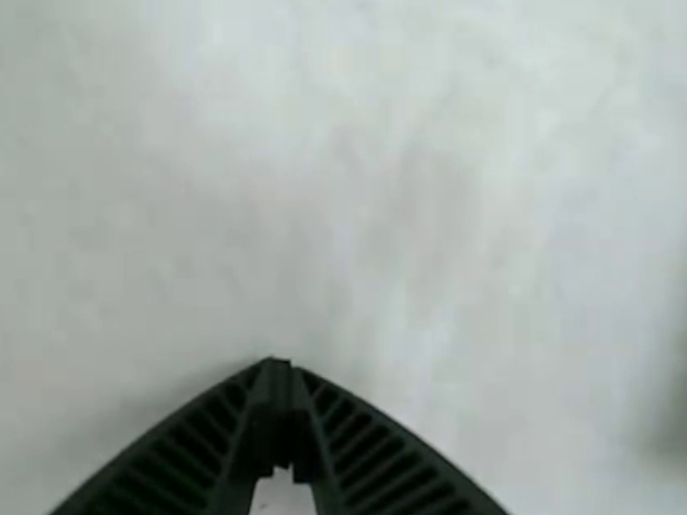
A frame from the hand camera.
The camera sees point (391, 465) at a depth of 9.7 centimeters.
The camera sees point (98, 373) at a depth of 12.6 centimeters.
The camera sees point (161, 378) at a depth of 12.5 centimeters.
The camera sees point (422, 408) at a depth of 12.3 centimeters.
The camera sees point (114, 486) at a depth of 9.2 centimeters.
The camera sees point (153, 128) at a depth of 12.4 centimeters.
